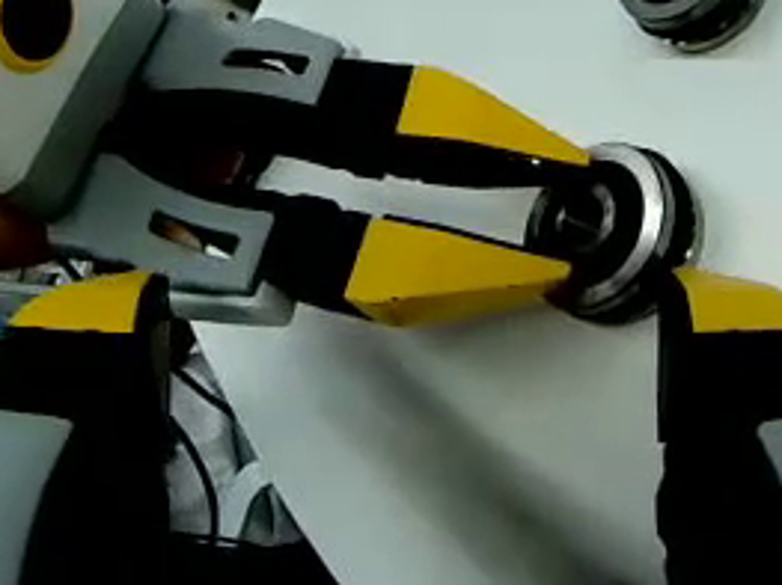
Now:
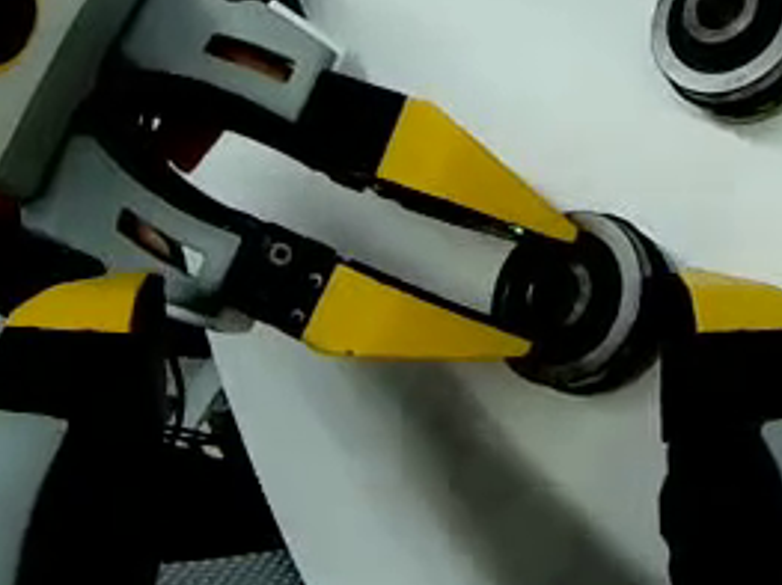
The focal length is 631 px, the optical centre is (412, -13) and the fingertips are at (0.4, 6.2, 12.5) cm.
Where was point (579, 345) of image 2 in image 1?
[611, 262]
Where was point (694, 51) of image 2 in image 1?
out of view
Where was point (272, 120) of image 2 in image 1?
[292, 108]
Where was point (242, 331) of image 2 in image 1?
[276, 318]
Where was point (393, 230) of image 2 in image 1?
[418, 195]
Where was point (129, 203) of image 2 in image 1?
[159, 205]
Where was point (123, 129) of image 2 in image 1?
[147, 145]
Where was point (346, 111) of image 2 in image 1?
[361, 87]
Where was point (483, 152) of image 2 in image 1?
[493, 101]
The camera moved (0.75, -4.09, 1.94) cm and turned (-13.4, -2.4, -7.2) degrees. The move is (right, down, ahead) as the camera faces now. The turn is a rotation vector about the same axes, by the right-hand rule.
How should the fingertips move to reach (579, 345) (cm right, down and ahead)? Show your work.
Same point in image 1: (611, 262)
Lens distortion: too large to triangulate
Depth ~ 11.2 cm
Right of the camera ~ 3.5 cm
Down from the camera ~ 7.4 cm
From the fingertips = (right, down, depth) - fingertips = (3.5, 7.4, 11.2) - (0.4, 6.2, 12.5) = (3.1, 1.2, -1.3) cm
Between the fingers? maybe
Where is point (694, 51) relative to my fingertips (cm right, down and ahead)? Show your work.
Same point in image 1: out of view, so can't triangulate
Depth ~ 13.1 cm
Right of the camera ~ 6.3 cm
Down from the camera ~ 1.4 cm
From the fingertips = (right, down, depth) - fingertips = (6.3, 1.4, 13.1) - (0.4, 6.2, 12.5) = (5.9, -4.8, 0.6) cm
Between the fingers? no
